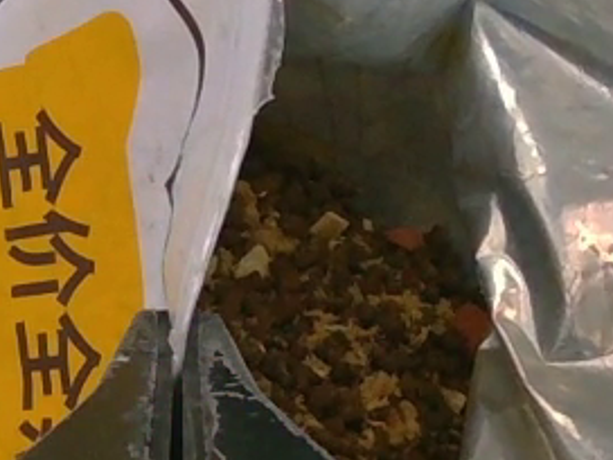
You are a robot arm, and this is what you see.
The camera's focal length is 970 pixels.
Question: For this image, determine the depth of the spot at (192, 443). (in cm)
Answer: 9.7 cm

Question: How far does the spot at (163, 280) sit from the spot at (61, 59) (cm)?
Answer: 4.9 cm

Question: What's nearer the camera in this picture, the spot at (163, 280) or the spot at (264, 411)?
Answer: The spot at (264, 411)

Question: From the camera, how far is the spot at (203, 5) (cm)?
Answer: 14.5 cm

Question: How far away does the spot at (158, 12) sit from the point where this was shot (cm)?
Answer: 15.3 cm

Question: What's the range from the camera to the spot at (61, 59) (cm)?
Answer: 16.7 cm

